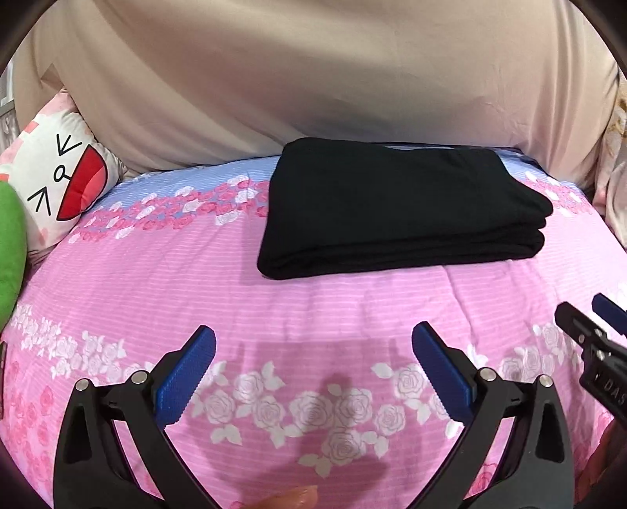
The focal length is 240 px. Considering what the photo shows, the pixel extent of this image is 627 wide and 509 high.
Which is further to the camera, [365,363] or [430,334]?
[365,363]

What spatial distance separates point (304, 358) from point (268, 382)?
30 millimetres

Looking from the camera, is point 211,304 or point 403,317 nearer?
point 403,317

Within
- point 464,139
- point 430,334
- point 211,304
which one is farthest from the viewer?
point 464,139

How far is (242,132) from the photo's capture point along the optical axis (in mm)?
387

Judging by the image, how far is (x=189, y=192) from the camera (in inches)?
14.44

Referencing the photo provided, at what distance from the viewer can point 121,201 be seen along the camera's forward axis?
15.93 inches

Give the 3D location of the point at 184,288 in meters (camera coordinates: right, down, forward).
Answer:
(-0.122, 0.033, 0.205)

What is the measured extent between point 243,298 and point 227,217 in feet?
0.452

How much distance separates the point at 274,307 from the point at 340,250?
2.78 inches

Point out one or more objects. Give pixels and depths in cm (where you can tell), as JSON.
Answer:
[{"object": "cartoon-face pillow", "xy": [59, 188]}, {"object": "black pants", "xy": [400, 208]}, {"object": "pink floral bedspread", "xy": [314, 305], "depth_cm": 18.1}]

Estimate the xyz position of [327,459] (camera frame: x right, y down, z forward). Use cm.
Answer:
(0.9, 11.4, 9.7)

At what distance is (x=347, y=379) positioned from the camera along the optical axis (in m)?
0.134

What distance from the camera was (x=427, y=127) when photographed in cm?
34.5

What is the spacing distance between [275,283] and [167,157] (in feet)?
1.432

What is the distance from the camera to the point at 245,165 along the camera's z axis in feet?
1.364

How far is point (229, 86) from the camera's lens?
293mm

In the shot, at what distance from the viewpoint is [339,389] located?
5.10 inches
